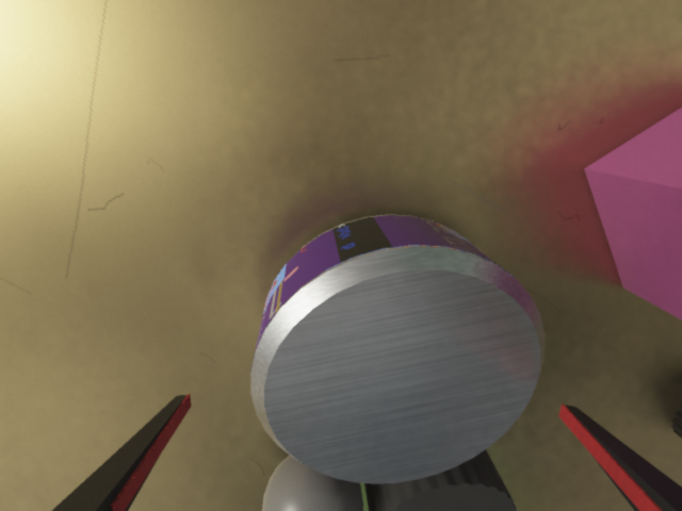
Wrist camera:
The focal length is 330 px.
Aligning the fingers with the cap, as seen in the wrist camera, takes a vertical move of 5.4 centimeters down.
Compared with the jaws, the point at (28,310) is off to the left.
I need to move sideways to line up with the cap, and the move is 3.0 centimeters to the right.
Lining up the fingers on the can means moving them 0.4 centimeters to the right and 1.7 centimeters up.
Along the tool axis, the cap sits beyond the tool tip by 1.9 centimeters.
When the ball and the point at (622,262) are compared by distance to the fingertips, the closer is the ball.
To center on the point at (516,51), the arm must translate right.
